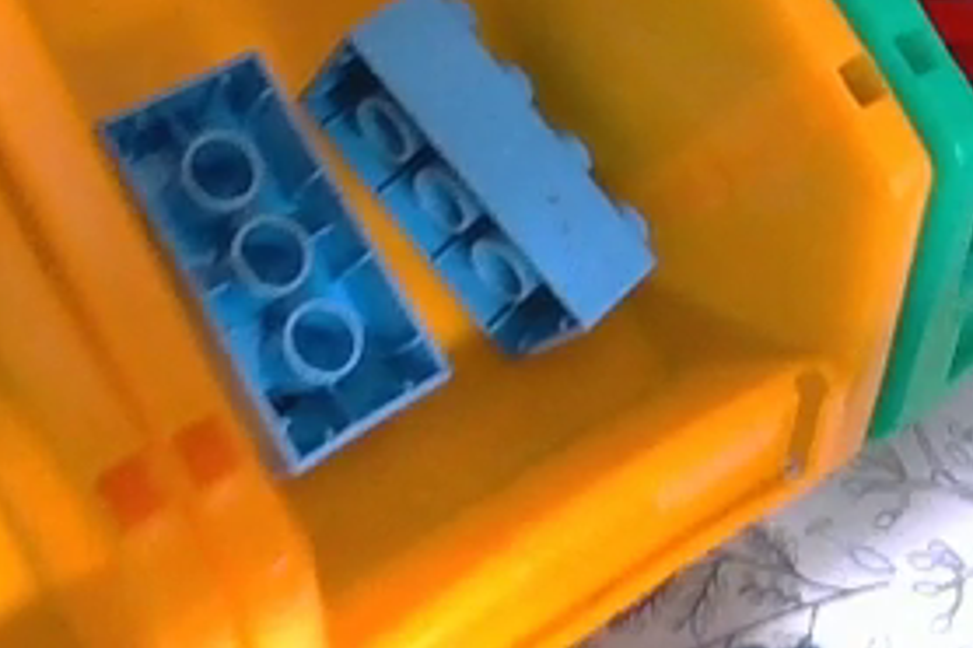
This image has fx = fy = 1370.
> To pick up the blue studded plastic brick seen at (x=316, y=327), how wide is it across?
2.9 centimetres
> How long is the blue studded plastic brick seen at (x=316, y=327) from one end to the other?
6.3 centimetres
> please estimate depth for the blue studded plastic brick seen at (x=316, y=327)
22.7 centimetres
